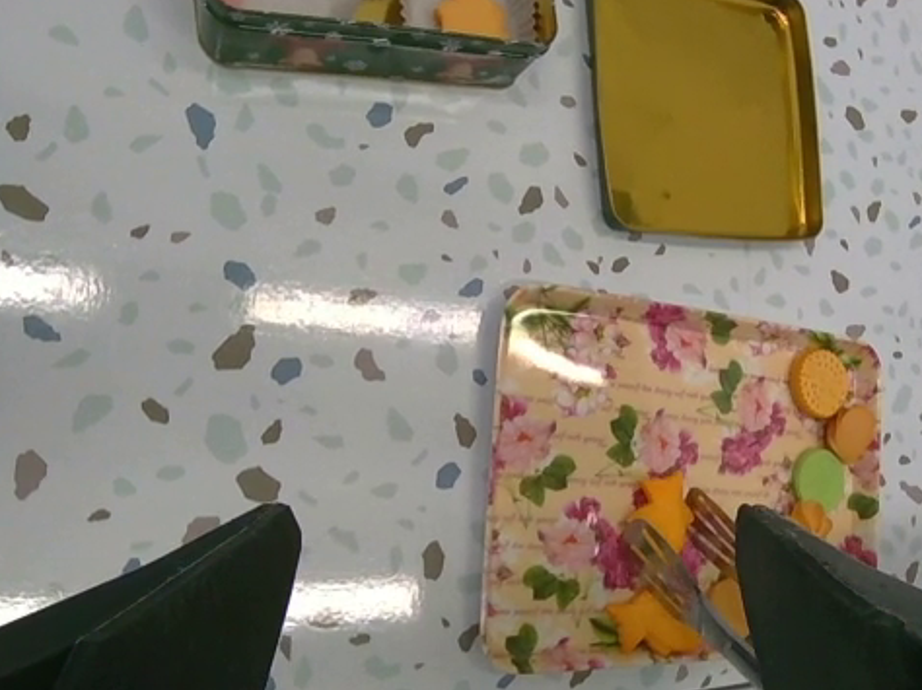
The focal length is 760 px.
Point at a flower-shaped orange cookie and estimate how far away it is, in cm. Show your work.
Location: (471, 8)
Endpoints: (438, 7), (506, 15)
Apparent span = √((506 - 438)² + (15 - 7)²) = 68 px
Actual span ≈ 3.8 cm
Depth = focal length × actual span / apparent span = 760 × 3.8 / 68 = 42.5 cm
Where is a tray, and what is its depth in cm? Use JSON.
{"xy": [705, 90], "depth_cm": 50.2}
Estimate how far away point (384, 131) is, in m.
0.40
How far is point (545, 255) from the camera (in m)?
0.44
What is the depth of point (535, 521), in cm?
42.8
